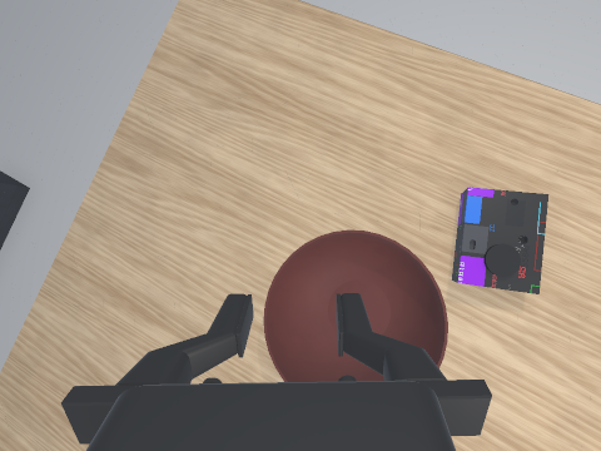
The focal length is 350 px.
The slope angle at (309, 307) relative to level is 37 deg.
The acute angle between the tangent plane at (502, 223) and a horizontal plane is 0 deg.
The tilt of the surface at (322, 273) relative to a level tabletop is 40 deg.
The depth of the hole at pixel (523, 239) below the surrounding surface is 1.1 centimetres.
